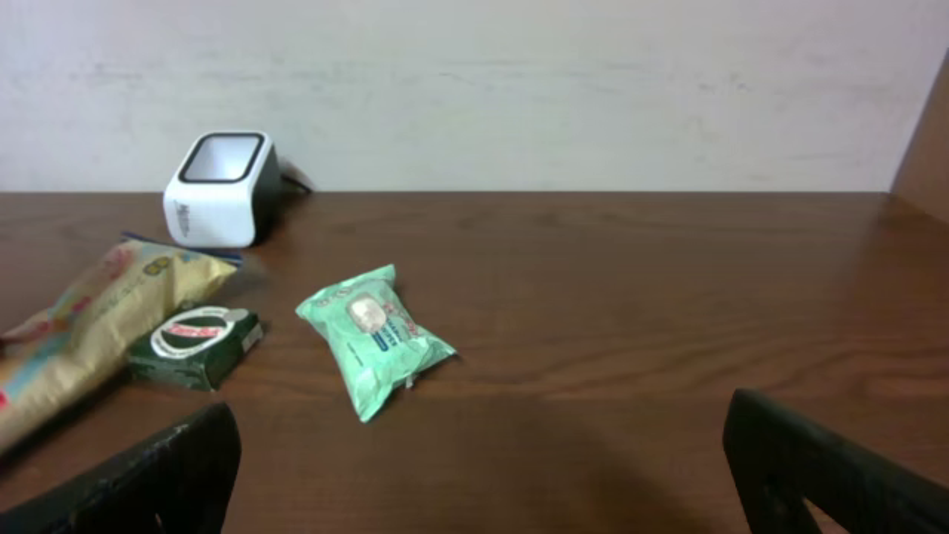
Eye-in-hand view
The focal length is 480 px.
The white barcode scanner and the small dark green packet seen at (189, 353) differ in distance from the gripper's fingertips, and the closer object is the small dark green packet.
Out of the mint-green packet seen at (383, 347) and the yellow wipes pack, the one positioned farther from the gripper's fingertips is the yellow wipes pack.
